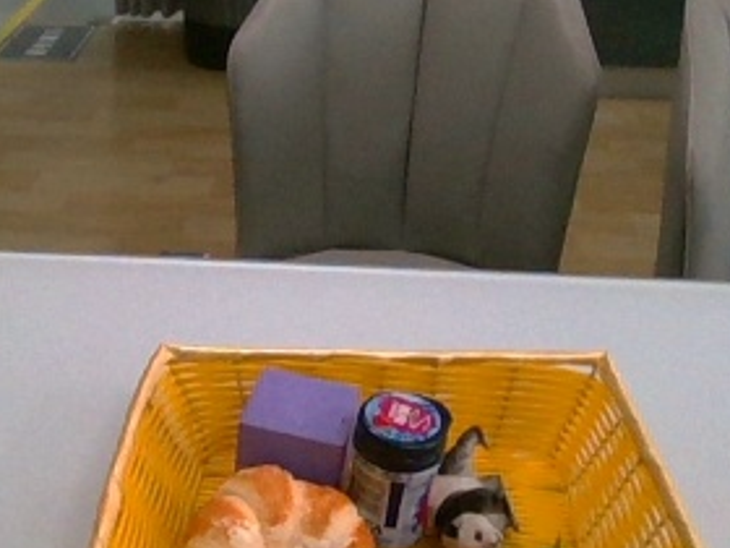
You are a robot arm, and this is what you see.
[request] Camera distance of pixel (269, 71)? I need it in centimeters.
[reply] ~127 centimeters
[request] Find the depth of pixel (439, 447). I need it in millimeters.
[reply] ~533 millimeters
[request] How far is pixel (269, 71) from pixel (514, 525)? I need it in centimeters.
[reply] ~82 centimeters
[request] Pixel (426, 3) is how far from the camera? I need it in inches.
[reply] ~52 inches
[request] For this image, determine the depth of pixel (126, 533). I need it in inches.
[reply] ~20 inches
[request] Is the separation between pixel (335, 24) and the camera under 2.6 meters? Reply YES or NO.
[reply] YES
